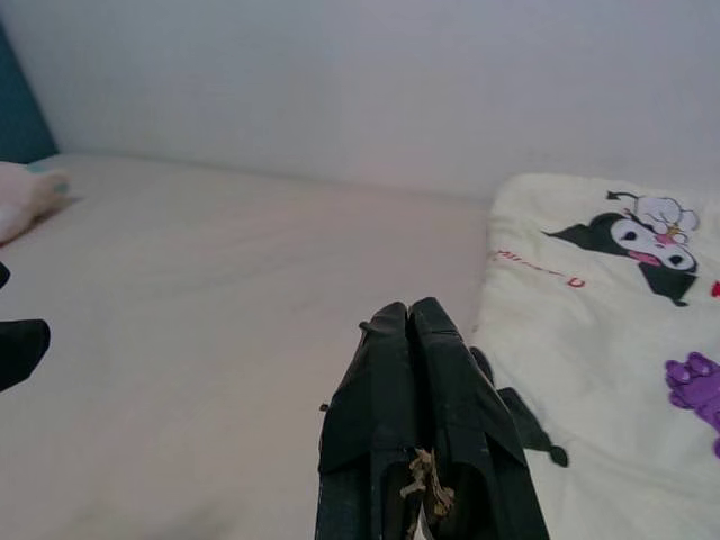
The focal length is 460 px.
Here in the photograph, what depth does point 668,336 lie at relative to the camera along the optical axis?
0.520m

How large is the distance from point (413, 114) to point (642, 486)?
0.696 metres

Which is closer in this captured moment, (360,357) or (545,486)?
(360,357)

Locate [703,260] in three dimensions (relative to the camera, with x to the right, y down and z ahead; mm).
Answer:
(486, -9, 645)

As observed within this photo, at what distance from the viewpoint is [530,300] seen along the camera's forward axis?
1.878 feet

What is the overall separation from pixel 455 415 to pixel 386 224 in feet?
2.600

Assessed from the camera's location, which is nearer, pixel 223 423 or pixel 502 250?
pixel 223 423

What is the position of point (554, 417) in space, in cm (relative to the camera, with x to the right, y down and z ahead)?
(18.7, 14.5, 43.9)

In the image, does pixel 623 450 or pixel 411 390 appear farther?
pixel 623 450

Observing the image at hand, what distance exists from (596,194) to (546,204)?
8.4 cm

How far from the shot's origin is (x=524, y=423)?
0.430 m

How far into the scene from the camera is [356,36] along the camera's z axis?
84.3cm

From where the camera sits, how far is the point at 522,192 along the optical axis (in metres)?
0.791

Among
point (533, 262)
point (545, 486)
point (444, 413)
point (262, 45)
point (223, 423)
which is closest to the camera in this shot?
point (444, 413)

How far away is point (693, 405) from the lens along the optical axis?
45.1 centimetres

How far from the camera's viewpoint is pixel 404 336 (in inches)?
3.32

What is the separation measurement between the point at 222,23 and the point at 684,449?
99.9 centimetres

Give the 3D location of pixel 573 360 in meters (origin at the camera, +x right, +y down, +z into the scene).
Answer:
(0.229, 0.101, 0.490)

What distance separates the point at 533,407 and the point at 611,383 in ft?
0.311

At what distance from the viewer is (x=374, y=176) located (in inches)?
38.20

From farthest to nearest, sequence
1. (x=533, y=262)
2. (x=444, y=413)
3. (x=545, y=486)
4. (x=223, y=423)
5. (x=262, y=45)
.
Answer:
(x=262, y=45) > (x=533, y=262) > (x=223, y=423) > (x=545, y=486) > (x=444, y=413)

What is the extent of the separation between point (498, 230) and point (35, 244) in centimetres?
85.3

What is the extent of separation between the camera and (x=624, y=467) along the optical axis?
0.403m
